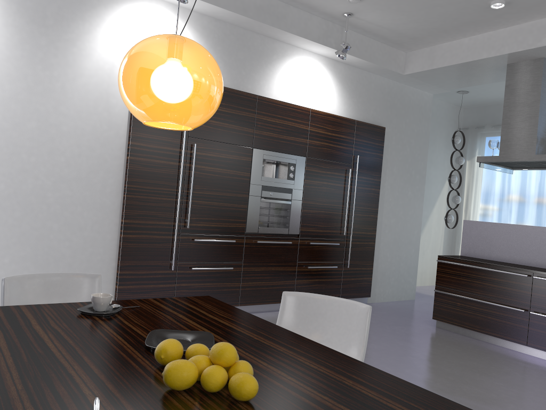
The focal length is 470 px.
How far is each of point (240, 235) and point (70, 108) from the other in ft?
7.10

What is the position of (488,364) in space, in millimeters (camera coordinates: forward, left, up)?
(4316, -1964, -1458)

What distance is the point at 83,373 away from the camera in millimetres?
1291

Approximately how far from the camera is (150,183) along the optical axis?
465cm

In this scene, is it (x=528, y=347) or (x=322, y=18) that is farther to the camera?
(x=322, y=18)

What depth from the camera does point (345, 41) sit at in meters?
5.36

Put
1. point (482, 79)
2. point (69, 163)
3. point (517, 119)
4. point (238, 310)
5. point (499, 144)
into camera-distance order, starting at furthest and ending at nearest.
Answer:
point (482, 79), point (499, 144), point (517, 119), point (69, 163), point (238, 310)

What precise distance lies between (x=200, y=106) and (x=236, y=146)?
3.68m

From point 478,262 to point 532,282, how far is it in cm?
60

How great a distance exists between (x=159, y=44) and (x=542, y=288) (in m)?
4.57

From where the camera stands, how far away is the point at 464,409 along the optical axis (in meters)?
1.28

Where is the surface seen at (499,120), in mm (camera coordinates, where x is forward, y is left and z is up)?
(8753, -4190, 1555)

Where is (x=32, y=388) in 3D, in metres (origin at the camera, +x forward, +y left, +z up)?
(1.17, 0.60, -0.45)

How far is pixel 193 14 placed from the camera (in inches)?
193

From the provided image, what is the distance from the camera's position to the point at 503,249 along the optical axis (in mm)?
5481

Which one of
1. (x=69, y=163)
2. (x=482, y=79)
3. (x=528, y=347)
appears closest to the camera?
(x=69, y=163)

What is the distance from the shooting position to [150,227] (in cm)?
468

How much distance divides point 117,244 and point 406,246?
14.4 feet

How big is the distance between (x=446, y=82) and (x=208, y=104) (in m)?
5.88

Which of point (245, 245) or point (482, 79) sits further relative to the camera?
point (482, 79)

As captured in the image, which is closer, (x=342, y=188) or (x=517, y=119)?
(x=517, y=119)

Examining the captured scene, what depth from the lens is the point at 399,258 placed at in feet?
23.2

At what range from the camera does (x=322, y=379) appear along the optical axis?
1.41 meters
